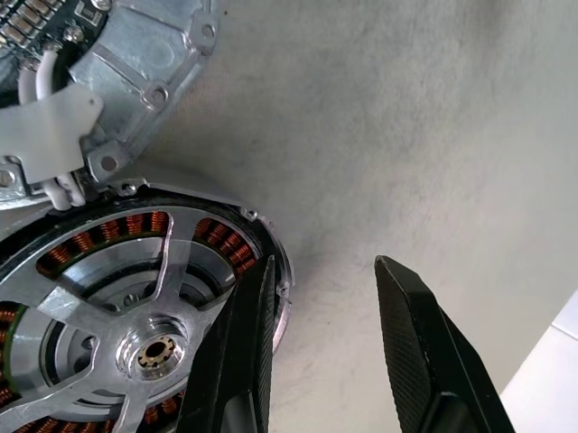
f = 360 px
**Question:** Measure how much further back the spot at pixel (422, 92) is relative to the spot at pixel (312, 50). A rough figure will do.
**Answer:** about 4 centimetres

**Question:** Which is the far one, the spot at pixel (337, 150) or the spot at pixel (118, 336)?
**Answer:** the spot at pixel (337, 150)

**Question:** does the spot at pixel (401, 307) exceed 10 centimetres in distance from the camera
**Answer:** no

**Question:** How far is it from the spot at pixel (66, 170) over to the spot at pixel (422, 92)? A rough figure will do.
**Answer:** about 15 centimetres

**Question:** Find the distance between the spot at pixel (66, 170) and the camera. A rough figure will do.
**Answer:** about 7 centimetres

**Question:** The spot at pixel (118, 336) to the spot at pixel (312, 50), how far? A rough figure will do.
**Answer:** about 11 centimetres

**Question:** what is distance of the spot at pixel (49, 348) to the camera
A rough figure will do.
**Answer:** about 8 centimetres

